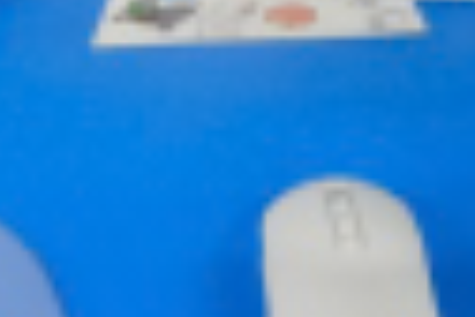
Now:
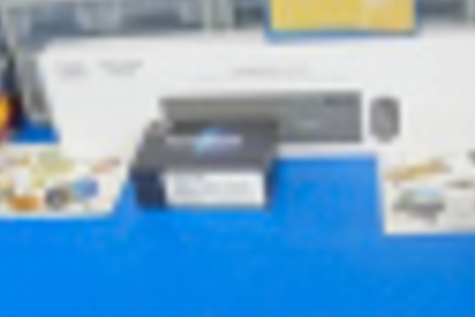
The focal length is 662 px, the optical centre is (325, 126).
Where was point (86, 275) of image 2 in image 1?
out of view
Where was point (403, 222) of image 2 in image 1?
[126, 32]
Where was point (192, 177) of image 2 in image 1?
out of view
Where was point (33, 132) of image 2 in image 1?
out of view
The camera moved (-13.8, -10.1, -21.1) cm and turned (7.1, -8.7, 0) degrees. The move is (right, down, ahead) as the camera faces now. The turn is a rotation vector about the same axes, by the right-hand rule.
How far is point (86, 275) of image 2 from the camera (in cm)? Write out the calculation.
Match in image 1: out of view, so can't triangulate
Depth ~ 59.1 cm
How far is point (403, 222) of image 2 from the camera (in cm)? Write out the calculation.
Match in image 1: (126, 32)
Lens distortion: too large to triangulate
Depth ~ 63.2 cm
